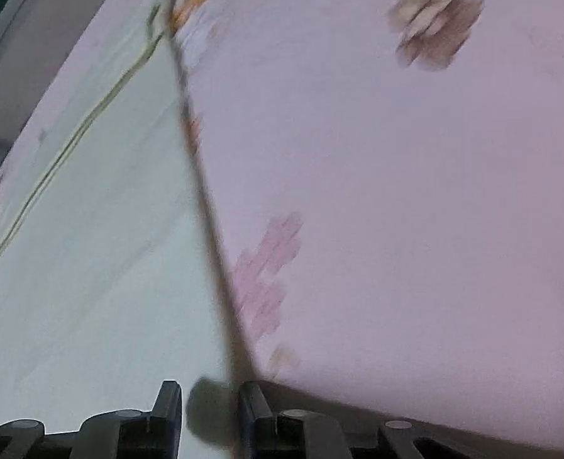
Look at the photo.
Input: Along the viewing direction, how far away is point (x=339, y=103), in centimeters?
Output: 17.5 centimeters, roughly.
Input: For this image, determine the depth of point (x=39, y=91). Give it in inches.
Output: About 75.2 inches.
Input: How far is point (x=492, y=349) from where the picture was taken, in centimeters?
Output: Roughly 10.4 centimeters.
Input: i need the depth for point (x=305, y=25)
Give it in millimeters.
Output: The depth is 210 millimeters.
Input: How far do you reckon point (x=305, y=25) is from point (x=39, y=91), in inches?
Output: 83.2 inches
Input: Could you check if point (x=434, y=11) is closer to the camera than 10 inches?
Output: yes
